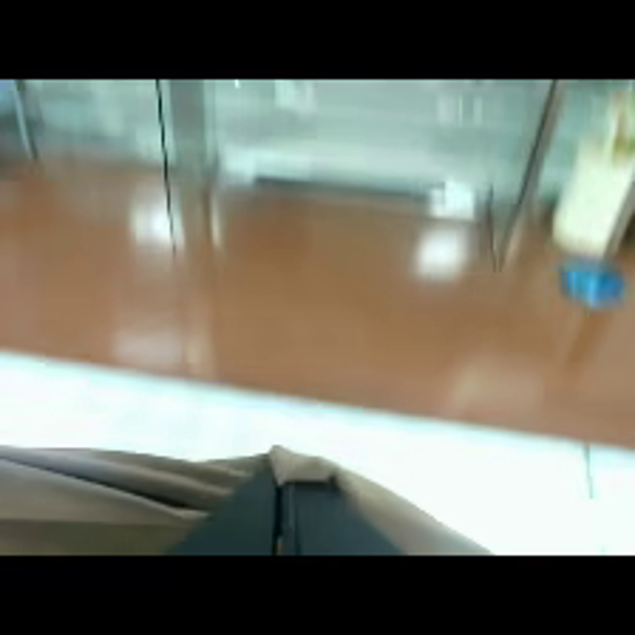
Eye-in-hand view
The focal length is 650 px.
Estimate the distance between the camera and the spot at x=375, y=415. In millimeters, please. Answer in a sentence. Along the camera's viewing axis, the spot at x=375, y=415 is 903 millimeters out.
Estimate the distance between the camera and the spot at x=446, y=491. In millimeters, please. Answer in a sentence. Along the camera's viewing axis, the spot at x=446, y=491 is 815 millimeters out.
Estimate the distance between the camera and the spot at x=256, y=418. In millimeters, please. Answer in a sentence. Along the camera's viewing axis, the spot at x=256, y=418 is 901 millimeters out.
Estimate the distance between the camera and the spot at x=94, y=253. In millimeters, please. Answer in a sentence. Along the camera's viewing axis, the spot at x=94, y=253 is 1099 millimeters out.
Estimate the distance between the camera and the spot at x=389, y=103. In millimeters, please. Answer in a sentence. Along the camera's viewing axis, the spot at x=389, y=103 is 1061 millimeters out.
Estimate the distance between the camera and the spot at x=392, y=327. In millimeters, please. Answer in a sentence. Along the camera's viewing axis, the spot at x=392, y=327 is 973 millimeters out.
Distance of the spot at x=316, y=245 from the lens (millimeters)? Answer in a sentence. Measured from the camera, the spot at x=316, y=245 is 1115 millimeters away.
